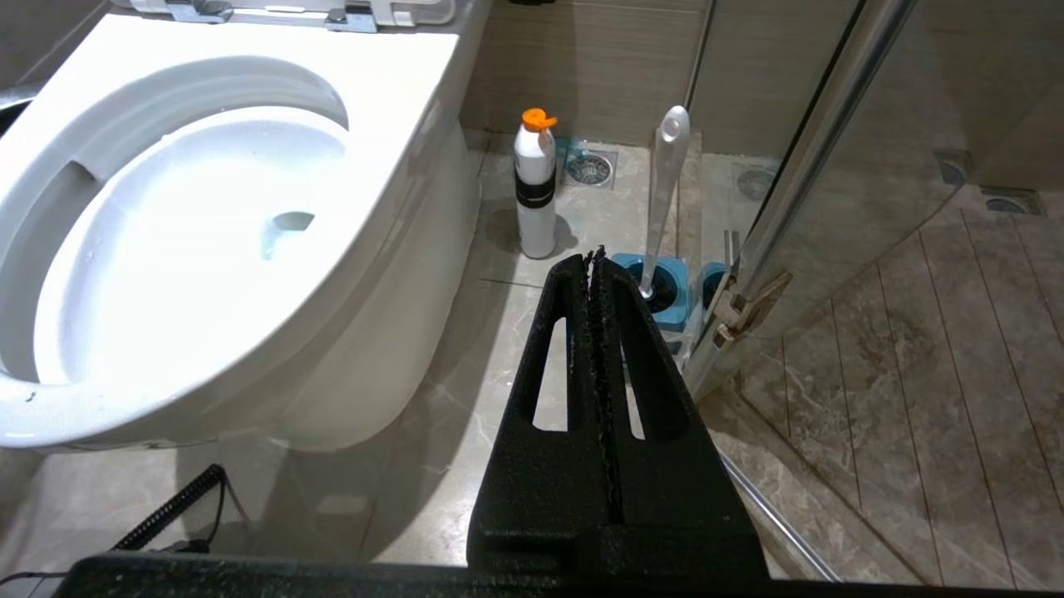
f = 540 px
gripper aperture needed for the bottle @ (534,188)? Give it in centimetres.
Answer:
I'd put it at 6.1 centimetres.
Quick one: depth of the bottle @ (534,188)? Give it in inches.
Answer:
Around 30.4 inches.
